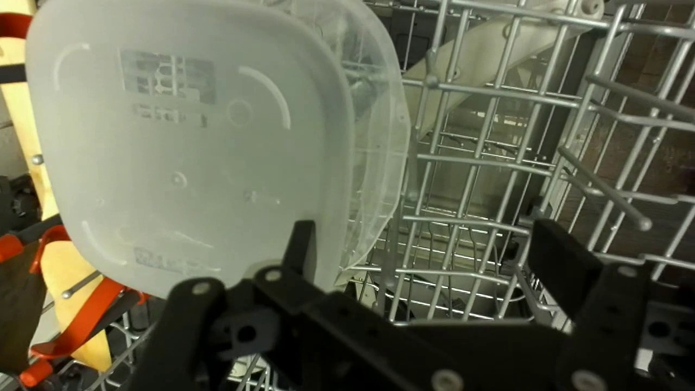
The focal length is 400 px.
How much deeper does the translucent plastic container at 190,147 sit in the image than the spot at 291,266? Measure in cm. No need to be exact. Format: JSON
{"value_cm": 4}
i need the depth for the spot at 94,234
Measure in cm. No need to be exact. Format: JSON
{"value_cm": 18}
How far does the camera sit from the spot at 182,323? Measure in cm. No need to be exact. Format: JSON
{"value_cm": 9}
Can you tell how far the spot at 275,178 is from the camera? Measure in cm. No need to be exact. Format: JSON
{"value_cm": 16}
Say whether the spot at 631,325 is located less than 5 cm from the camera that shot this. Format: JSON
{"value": false}
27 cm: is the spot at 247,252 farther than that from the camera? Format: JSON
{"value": false}
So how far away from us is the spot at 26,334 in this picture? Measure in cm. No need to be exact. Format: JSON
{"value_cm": 32}
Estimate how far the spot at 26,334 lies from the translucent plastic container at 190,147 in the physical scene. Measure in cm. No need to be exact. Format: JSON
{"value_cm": 28}
